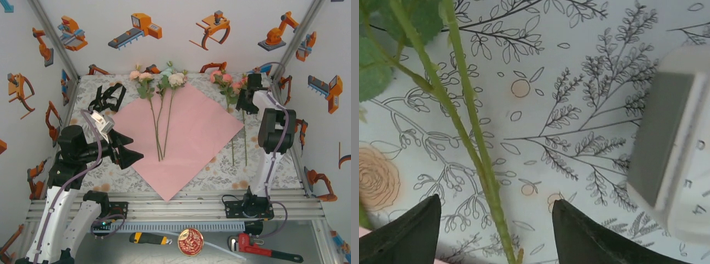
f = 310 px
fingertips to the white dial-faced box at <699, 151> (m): 0.094
